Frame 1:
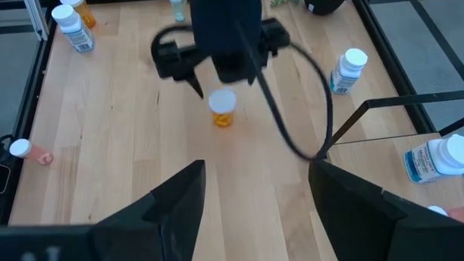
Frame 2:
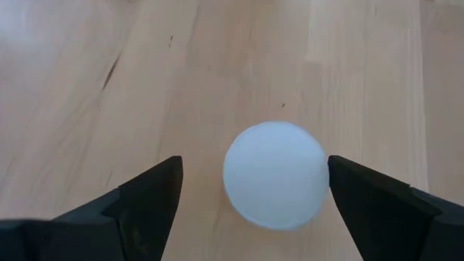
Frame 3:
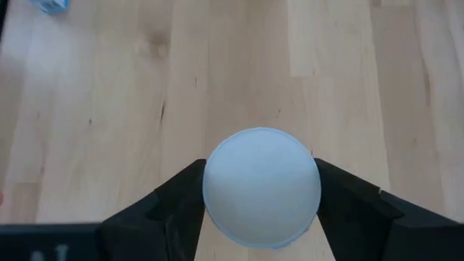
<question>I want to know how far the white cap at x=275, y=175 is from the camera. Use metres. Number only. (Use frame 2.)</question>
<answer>0.099</answer>
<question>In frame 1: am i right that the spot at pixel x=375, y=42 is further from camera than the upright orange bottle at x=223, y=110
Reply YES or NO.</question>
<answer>YES.</answer>
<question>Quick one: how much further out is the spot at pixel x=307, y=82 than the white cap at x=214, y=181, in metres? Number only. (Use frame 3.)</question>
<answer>0.178</answer>
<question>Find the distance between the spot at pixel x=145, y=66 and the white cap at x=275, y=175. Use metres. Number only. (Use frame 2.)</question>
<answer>0.139</answer>
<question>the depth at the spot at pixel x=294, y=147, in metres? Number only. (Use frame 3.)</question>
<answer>0.095</answer>
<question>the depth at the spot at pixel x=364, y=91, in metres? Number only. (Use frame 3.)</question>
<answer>0.260</answer>
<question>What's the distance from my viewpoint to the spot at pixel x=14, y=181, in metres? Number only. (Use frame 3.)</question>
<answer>0.286</answer>
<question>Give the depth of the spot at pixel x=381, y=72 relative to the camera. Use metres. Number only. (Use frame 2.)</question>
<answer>0.189</answer>
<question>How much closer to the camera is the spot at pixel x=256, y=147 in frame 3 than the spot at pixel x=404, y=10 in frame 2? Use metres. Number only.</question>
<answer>0.111</answer>
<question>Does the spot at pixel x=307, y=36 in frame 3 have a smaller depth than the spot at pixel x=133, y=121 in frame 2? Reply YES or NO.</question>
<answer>NO.</answer>
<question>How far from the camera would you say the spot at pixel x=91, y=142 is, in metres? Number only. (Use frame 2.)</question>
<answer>0.170</answer>
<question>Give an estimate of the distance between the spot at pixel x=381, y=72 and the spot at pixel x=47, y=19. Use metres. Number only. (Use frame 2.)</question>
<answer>0.271</answer>
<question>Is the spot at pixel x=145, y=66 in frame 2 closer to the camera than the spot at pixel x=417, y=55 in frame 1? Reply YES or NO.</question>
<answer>YES.</answer>
